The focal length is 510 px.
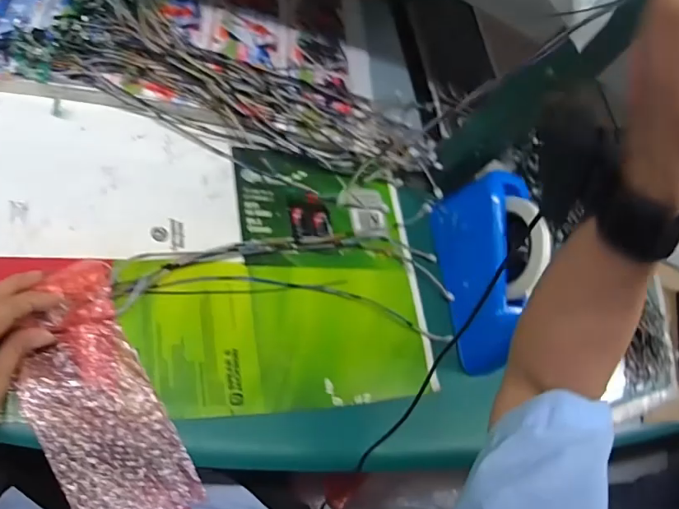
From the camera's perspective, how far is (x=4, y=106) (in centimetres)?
38.1

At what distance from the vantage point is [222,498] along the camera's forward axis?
0.470m

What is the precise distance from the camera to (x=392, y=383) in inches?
18.91

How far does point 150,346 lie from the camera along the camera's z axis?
37.7 centimetres

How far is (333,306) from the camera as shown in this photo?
0.479 meters

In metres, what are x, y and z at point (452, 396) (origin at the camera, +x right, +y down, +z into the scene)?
(0.122, 0.144, 0.505)

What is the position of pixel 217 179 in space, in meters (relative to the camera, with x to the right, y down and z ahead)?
(-0.115, -0.073, 0.472)

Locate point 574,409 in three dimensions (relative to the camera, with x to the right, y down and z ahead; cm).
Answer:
(16.1, 9.7, 29.8)

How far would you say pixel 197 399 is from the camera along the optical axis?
0.381 metres

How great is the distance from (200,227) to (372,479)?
82.1 cm

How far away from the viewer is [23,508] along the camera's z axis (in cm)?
40.2

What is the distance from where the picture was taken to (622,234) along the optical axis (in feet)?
0.766

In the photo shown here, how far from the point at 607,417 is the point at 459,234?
0.293m

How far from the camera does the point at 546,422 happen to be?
0.297 metres

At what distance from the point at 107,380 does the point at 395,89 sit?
46.8 cm
